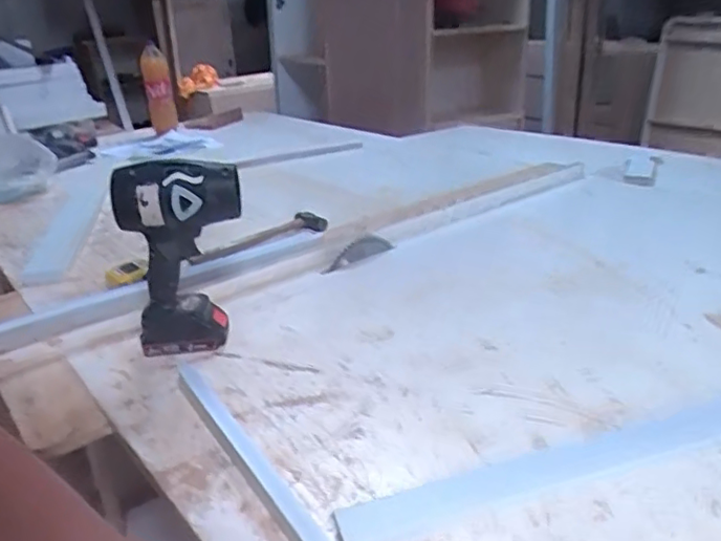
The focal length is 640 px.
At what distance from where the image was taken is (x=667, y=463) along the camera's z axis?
1.962 ft

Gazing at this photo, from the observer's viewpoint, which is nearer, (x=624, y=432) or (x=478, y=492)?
(x=478, y=492)

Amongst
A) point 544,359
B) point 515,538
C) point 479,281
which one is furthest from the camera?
point 479,281

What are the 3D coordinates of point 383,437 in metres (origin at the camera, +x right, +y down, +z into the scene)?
(0.024, 0.176, 0.672)

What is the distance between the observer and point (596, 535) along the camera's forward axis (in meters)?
0.544

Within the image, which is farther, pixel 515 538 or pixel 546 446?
pixel 546 446

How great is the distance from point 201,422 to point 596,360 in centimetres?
47.5

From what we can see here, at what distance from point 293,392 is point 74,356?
0.325m

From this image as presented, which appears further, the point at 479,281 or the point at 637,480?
the point at 479,281

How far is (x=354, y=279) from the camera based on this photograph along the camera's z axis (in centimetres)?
108.6

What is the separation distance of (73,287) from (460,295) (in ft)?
2.108

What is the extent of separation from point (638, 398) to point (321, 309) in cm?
46.5

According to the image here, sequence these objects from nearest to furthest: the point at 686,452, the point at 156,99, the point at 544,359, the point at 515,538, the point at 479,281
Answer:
1. the point at 515,538
2. the point at 686,452
3. the point at 544,359
4. the point at 479,281
5. the point at 156,99

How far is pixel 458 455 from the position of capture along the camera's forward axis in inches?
25.02

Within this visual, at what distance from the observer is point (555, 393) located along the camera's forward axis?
73.1 cm

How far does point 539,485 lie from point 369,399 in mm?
222

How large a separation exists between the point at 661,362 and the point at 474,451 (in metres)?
0.270

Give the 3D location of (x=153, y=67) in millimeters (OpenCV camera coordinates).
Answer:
(-684, -670, 2106)

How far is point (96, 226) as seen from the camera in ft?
4.576

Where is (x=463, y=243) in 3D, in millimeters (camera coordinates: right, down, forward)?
(195, -50, 1202)

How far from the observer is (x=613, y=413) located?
0.684 m

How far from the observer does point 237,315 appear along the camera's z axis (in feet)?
3.091

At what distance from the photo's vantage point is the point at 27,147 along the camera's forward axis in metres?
1.721
